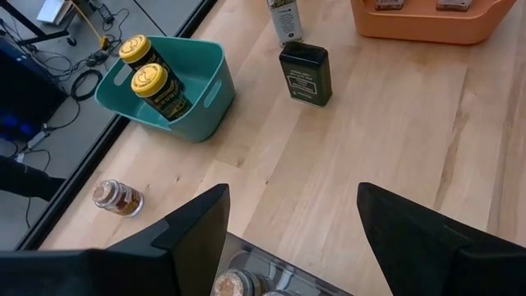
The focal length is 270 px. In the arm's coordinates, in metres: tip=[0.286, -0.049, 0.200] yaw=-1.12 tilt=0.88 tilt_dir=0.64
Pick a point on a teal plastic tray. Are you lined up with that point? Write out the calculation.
Teal plastic tray: pixel (194, 57)
Where the gripper would land if lowered straight down: (318, 260)
Gap right in the picture ≈ -0.170 m
Gap up in the picture ≈ 0.312 m
Picture right, in the arm's axes = (cos(yaw), sin(yaw)) = (cos(-1.12), sin(-1.12)) = (0.436, -0.900)
Picture up, in the arm's axes = (-sin(yaw), cos(yaw)) = (0.900, 0.436)
Move = gap right × picture right + gap up × picture up = -0.170 × (0.436, -0.900) + 0.312 × (0.900, 0.436) = (0.207, 0.289) m
Target = tip + move = (0.286, -0.049) + (0.207, 0.289) = (0.493, 0.240) m
Length of the move = √(0.207² + 0.289²) = 0.355 m
Lined up (within 0.02 m)? 0.355 ≥ 0.02, so no
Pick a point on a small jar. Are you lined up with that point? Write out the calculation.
Small jar: pixel (116, 197)
Where the gripper would land if lowered straight down: (318, 260)
Gap right in the picture ≈ -0.257 m
Gap up in the picture ≈ 0.081 m
Picture right, in the arm's axes = (cos(yaw), sin(yaw)) = (cos(-1.12), sin(-1.12)) = (0.436, -0.900)
Picture up, in the arm's axes = (-sin(yaw), cos(yaw)) = (0.900, 0.436)
Move = gap right × picture right + gap up × picture up = -0.257 × (0.436, -0.900) + 0.081 × (0.900, 0.436) = (-0.039, 0.267) m
Target = tip + move = (0.286, -0.049) + (-0.039, 0.267) = (0.247, 0.218) m
Length of the move = √((-0.039)² + 0.267²) = 0.270 m
Lined up (within 0.02 m)? 0.270 ≥ 0.02, so no
